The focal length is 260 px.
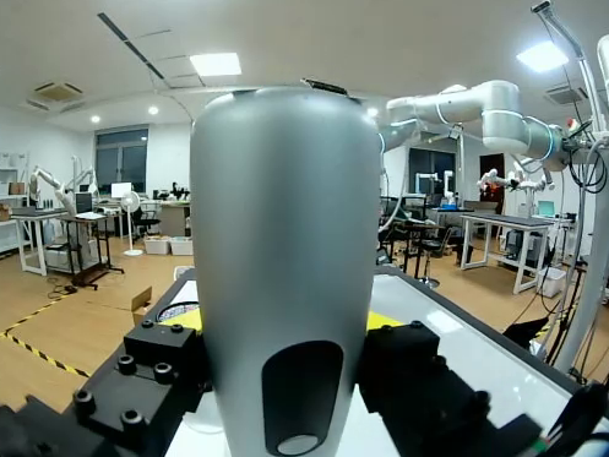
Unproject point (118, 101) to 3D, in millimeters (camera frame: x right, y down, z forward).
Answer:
(-3070, -2095, 3093)

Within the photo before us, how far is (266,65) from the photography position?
2870 mm

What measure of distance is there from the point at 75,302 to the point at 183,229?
93.59 inches

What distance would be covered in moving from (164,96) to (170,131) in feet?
5.524

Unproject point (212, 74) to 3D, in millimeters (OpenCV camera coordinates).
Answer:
(-1201, -2058, 2857)

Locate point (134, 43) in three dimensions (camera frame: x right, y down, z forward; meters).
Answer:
(-1.758, -1.932, 1.748)

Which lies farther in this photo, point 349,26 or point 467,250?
point 467,250

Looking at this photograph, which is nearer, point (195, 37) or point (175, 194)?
point (195, 37)

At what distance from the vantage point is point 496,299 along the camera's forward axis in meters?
2.033

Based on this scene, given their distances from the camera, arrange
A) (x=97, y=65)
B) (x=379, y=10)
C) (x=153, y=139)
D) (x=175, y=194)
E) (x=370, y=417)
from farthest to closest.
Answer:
(x=153, y=139) → (x=175, y=194) → (x=97, y=65) → (x=379, y=10) → (x=370, y=417)

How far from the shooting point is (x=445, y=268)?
10.344 feet

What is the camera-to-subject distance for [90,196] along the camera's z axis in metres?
2.051

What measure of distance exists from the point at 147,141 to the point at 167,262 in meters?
3.329

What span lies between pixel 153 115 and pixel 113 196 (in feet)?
6.741

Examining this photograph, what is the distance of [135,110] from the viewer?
12.263ft

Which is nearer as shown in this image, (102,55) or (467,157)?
(102,55)

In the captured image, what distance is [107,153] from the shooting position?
15.187 feet

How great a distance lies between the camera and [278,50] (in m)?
2.486

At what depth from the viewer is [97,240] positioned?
245.5 cm

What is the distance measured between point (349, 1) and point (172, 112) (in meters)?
3.962

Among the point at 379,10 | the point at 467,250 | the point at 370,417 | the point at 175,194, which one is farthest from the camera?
the point at 175,194

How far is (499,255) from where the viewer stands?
303.7 cm

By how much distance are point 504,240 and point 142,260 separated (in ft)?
19.343
